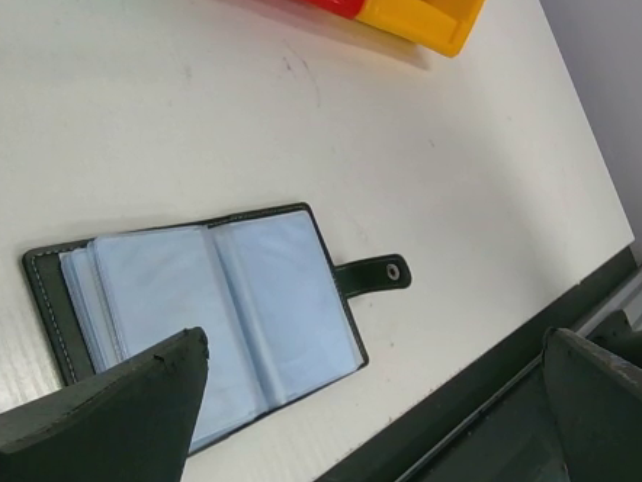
axial distance tip to the card holder at (x=270, y=286) (cm):
10.1
the card holder at (x=270, y=286) offset left or right (cm; count right as positive):
-5.5
